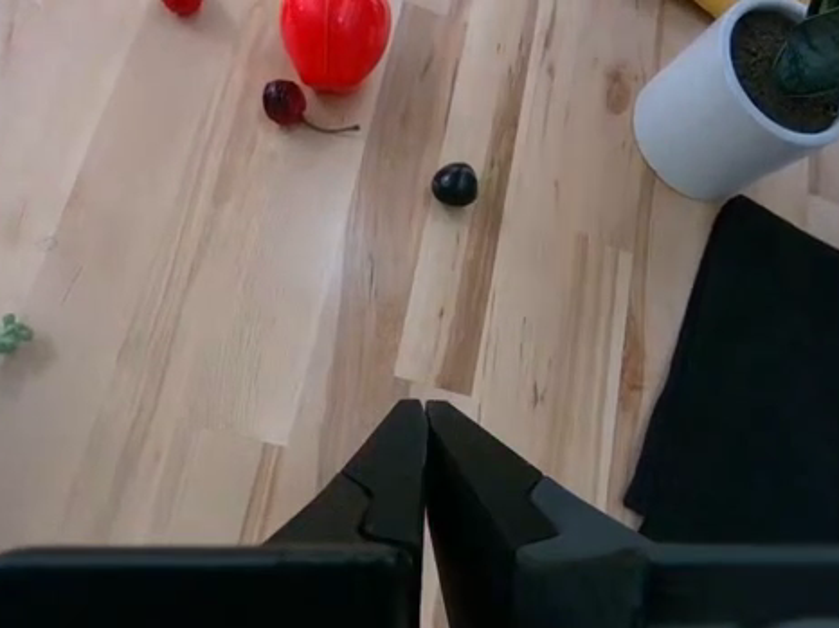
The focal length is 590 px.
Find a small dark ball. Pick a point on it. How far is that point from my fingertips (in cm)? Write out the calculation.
Where the fingertips would meet: pixel (434, 430), depth ≈ 11.0 cm
Small dark ball: pixel (454, 180), depth ≈ 31.7 cm
Forward = object depth - fingertip depth = 31.7 - 11.0 = 20.7 cm
Right of the fingertips ≈ 3.1 cm
Down from the fingertips ≈ -10.0 cm
Distance = √(forward² + right² + down²) = √(20.7² + 3.1² + (-10.0)²) = 23.2 cm
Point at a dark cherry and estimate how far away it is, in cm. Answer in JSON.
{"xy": [287, 105], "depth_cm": 30.5}
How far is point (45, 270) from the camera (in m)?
0.274
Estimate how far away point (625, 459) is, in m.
0.327
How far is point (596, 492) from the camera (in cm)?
31.9
